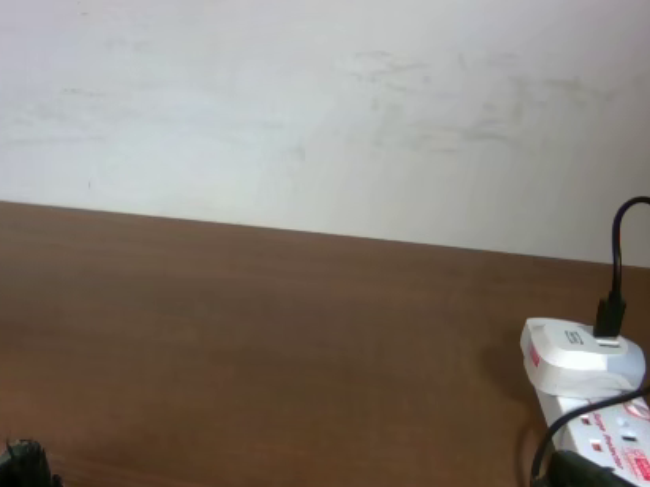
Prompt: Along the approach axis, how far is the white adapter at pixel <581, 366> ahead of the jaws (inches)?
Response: 8.2

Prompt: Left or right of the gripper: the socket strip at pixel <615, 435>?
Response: right

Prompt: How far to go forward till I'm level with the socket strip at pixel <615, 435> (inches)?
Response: 6.8

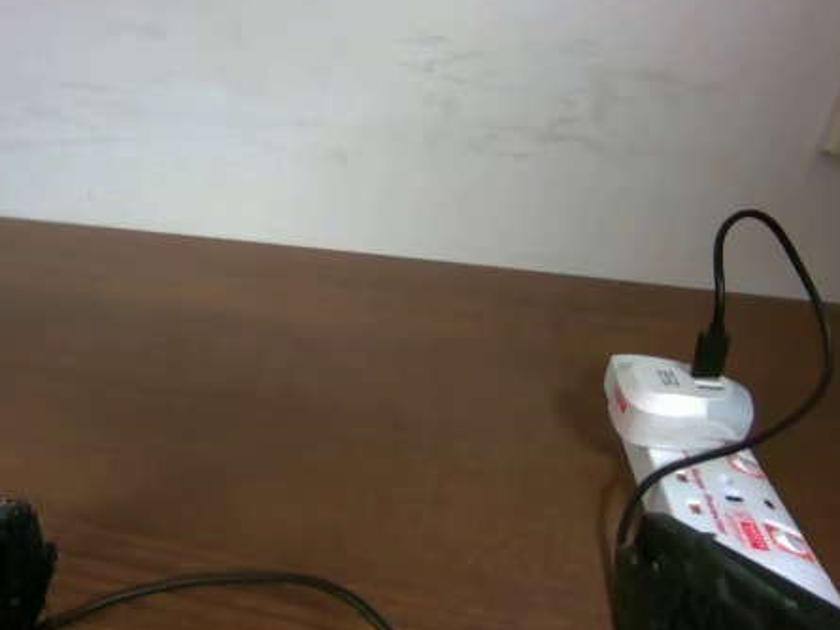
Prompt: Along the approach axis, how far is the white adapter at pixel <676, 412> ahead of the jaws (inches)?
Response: 8.2

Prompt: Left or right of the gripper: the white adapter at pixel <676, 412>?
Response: right

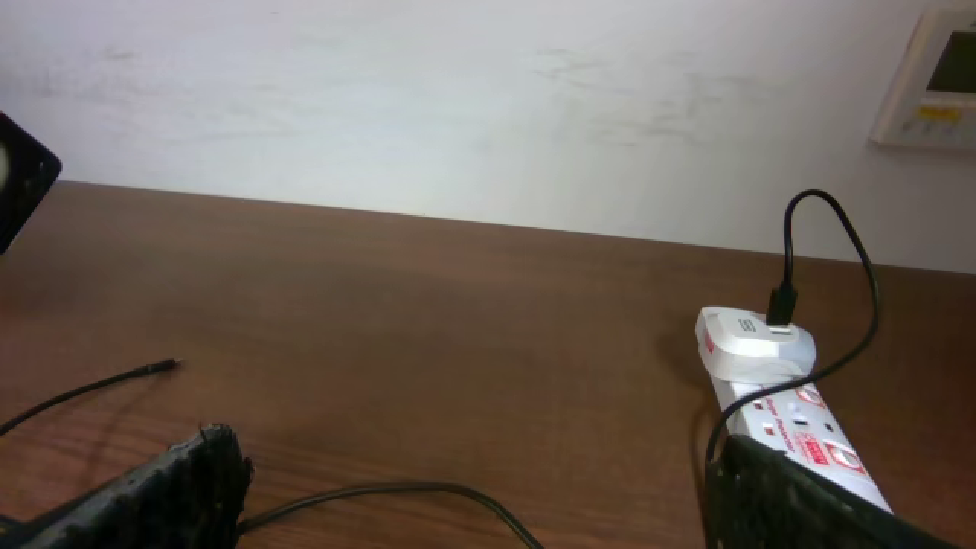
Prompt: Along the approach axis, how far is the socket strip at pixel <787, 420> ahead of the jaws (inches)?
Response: 6.8

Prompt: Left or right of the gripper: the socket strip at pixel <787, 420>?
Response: right

